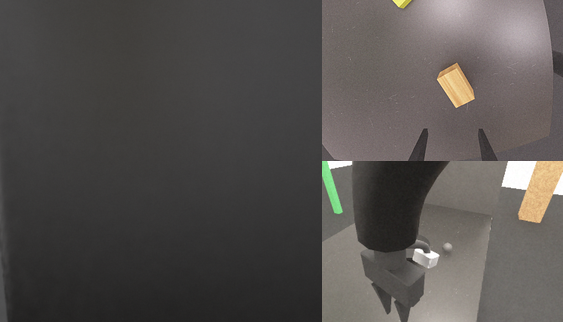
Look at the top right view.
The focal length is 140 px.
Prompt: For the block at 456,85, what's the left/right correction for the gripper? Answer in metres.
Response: 0.004 meters to the right.

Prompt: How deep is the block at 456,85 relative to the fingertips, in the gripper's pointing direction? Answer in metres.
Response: 0.072 meters.

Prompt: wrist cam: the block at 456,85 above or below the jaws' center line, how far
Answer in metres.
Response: 0.011 meters up.

